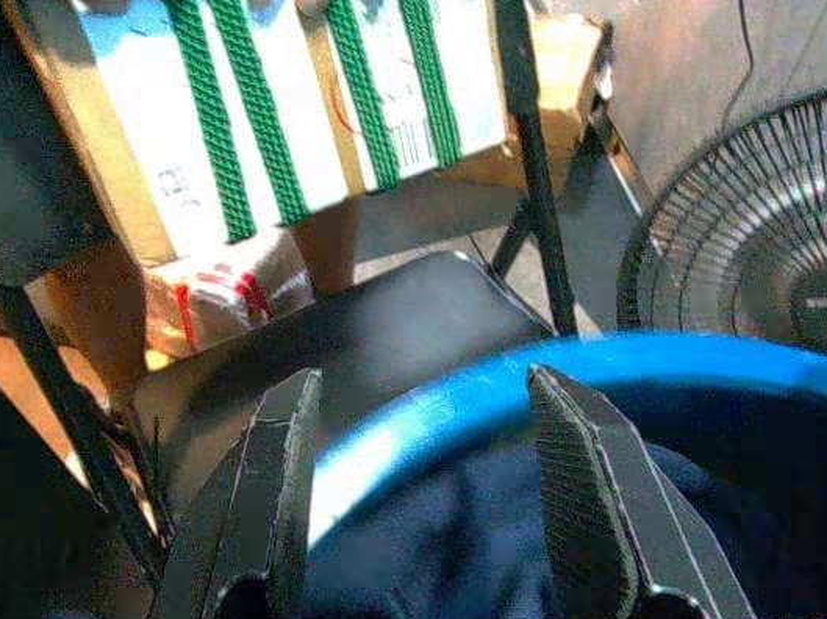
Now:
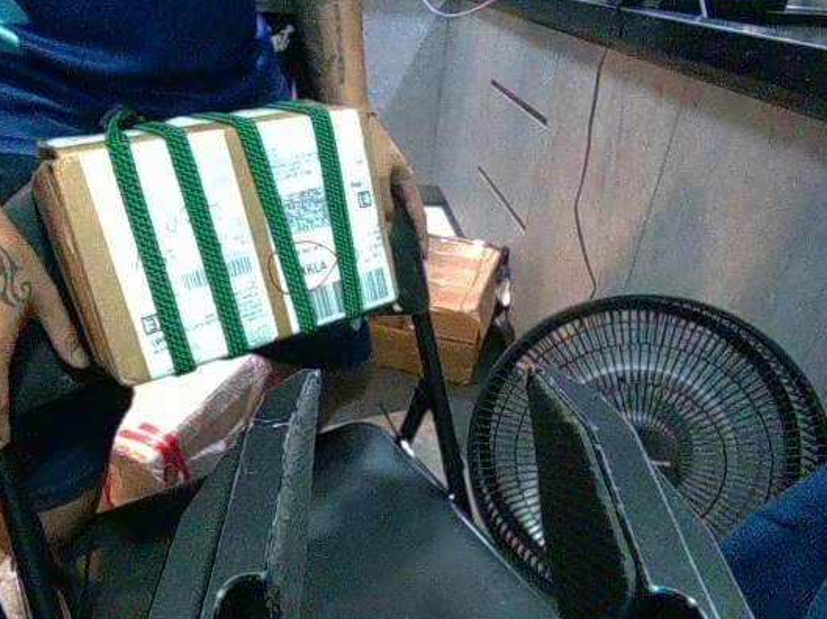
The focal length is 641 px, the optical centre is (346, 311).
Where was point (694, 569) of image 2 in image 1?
on the gripper
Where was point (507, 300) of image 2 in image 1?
[608, 92]
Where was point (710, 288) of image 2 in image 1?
out of view
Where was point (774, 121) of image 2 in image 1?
out of view
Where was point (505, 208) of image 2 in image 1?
out of view
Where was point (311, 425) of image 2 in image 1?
on the gripper
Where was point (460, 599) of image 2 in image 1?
hidden
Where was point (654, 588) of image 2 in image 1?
on the gripper
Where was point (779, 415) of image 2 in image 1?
out of view
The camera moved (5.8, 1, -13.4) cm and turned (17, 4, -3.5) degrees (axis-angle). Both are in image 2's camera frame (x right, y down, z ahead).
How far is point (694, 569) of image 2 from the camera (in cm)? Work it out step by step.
In image 1: it moves with the camera, so can't triangulate
Depth ≈ 6.6 cm
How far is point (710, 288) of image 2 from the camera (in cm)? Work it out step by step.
In image 1: out of view, so can't triangulate
Depth ≈ 77.0 cm
